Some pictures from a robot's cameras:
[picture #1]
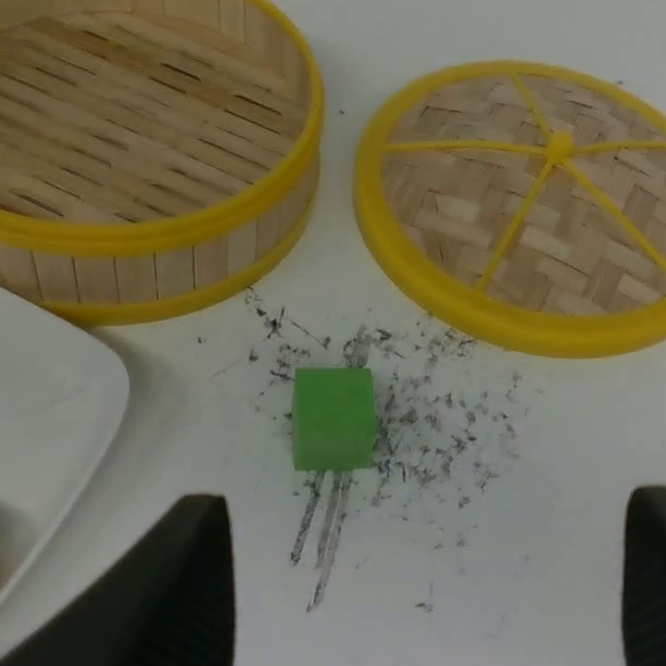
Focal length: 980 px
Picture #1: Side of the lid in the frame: right.
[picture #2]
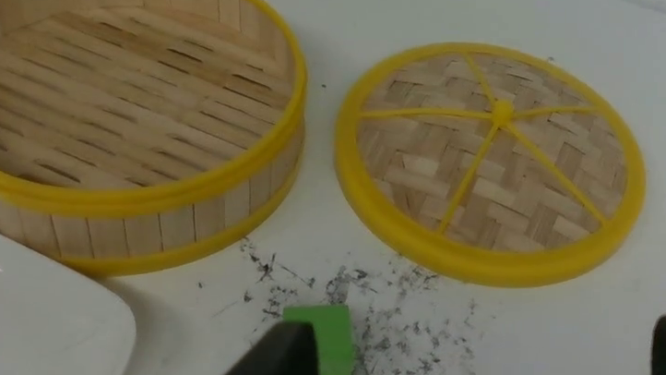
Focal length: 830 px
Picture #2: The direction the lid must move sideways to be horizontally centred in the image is left.
